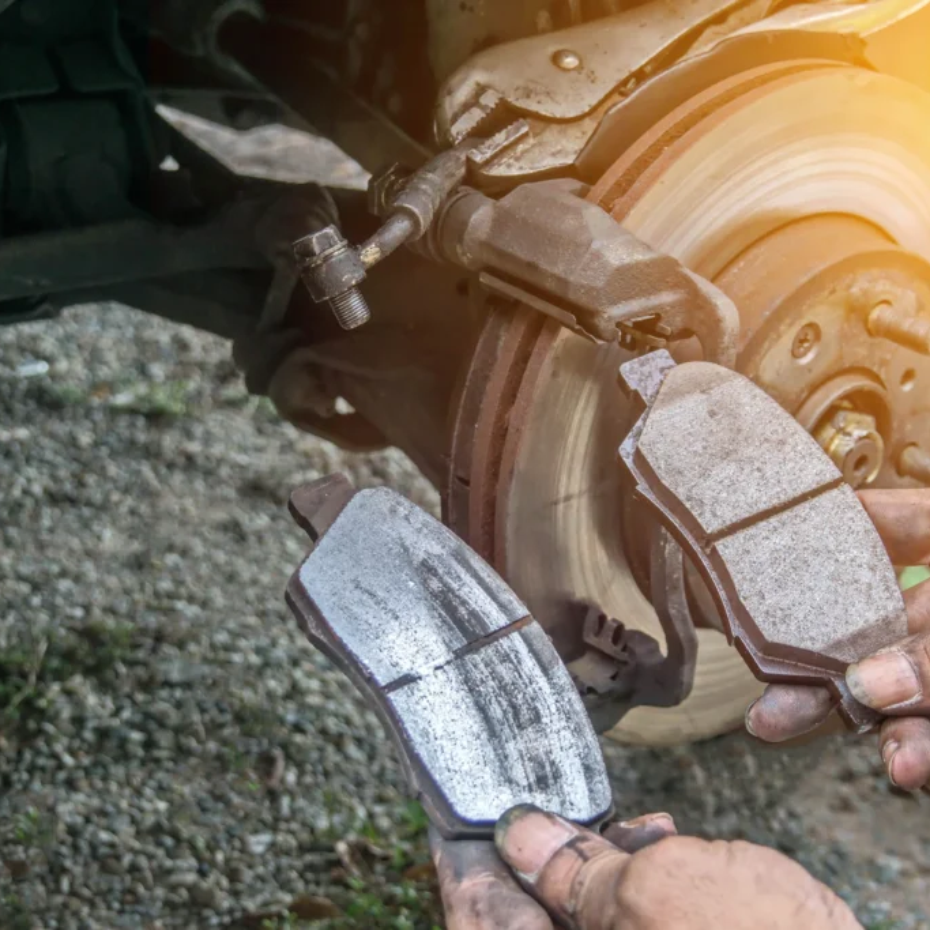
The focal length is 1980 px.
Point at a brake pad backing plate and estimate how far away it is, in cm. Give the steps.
Location: (763, 524)
Edges: (648, 354), (877, 719)
Apparent size = √((877 - 648)² + (719 - 354)²) = 431 px
Real size ≈ 14.9 cm
Distance = focal length × real size / apparent size = 1980 × 14.9 / 431 = 68.5 cm
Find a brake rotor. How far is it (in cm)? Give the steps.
Location: (784, 268)
Edges: (527, 602), (929, 101)
Apparent size = √((929 - 527)² + (602 - 101)²) = 642 px
Real size ≈ 24.2 cm
Distance = focal length × real size / apparent size = 1980 × 24.2 / 642 = 74.6 cm
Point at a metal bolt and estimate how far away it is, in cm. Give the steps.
Location: (332, 275)
Edges: (309, 233), (358, 326)
Apparent size = √((358 - 309)² + (326 - 233)²) = 105 px
Real size ≈ 3.5 cm
Distance = focal length × real size / apparent size = 1980 × 3.5 / 105 = 66.0 cm
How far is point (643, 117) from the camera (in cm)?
72.0
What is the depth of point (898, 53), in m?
0.821
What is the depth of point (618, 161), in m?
0.707
